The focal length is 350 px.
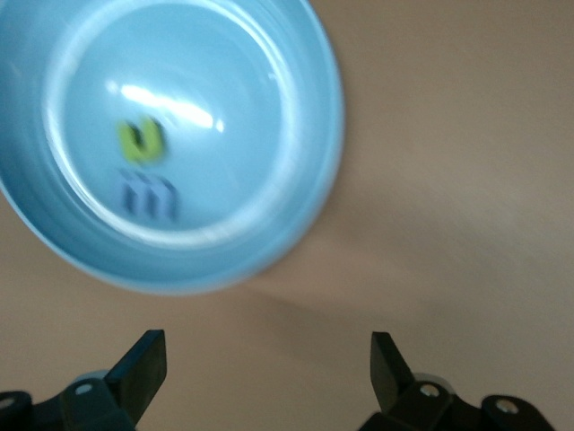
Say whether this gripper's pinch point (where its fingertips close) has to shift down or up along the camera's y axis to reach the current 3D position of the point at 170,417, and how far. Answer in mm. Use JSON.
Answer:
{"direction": "down", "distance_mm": 82}

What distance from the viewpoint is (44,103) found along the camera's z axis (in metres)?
0.201

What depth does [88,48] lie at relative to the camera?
19.8 centimetres

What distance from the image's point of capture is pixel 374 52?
206 millimetres

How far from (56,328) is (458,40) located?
1.049ft

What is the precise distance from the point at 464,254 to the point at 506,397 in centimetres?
14.7

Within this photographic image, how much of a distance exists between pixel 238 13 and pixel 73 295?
0.207m

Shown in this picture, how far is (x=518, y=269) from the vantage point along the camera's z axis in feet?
0.764

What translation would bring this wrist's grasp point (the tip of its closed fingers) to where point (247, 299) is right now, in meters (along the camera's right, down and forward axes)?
(-0.018, -0.008, 0.070)

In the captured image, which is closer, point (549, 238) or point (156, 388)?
point (156, 388)

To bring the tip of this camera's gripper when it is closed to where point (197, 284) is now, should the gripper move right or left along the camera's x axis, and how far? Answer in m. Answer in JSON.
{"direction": "left", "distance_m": 0.044}

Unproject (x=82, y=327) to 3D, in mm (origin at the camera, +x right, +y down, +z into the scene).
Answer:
(-142, 74, 237)

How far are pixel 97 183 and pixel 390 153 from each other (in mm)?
182

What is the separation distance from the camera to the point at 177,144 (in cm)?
20.9

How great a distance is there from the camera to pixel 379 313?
9.34 inches

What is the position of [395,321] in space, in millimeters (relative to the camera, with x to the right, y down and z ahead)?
(73, 71, 239)

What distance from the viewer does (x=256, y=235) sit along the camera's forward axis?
0.211 meters

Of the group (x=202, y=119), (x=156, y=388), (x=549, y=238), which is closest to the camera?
(x=156, y=388)

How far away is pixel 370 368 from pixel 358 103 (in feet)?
0.487

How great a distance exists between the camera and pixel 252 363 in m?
0.243

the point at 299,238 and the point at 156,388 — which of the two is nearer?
the point at 156,388

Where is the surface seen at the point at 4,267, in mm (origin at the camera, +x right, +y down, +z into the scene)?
(-190, 32, 229)

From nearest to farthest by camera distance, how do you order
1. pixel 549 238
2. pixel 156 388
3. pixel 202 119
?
1. pixel 156 388
2. pixel 202 119
3. pixel 549 238

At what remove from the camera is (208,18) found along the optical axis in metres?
0.195

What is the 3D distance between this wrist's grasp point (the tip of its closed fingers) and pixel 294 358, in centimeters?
8.7

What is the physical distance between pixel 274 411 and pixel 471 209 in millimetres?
196

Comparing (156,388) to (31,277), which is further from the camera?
(31,277)
